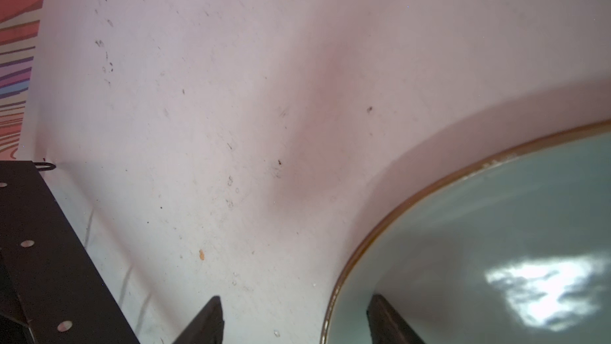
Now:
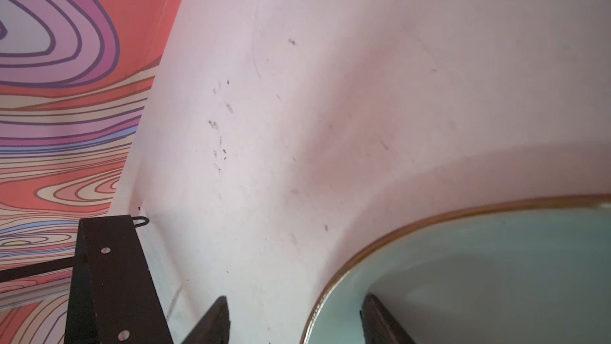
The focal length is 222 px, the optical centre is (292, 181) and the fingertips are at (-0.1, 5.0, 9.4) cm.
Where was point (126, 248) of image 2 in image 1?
[29, 189]
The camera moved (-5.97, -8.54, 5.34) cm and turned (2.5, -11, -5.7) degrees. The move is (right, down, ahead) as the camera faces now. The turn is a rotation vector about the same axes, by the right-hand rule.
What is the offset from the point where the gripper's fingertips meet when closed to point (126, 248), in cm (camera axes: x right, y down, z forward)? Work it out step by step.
Same point in image 1: (29, 189)
Lens distortion: small
Without the rotation = (29, 189) rotated by (-2.5, 11, 5.7) degrees = (113, 177)
Shift in y = 177 - 248 = -71 px
Pixels from centre = 177 - 181 = -4 px
Depth = (focal length × move down - pixels from centre × move ahead) / shift = (222 × (-8.54) - (-4) × 5.34) / (-71) = (-1895.88 - (-21.36)) / (-71) = -1874.52 / (-71) = 26.4 cm
Right of the camera ≈ -19.7 cm
Down from the camera ≈ 7.4 cm
Offset = (right, down, depth) - fingertips = (-19.7, 7.4, 26.4) - (-0.1, 5.0, 9.4) = (-19.6, 2.4, 17.0) cm
Between the fingers? no
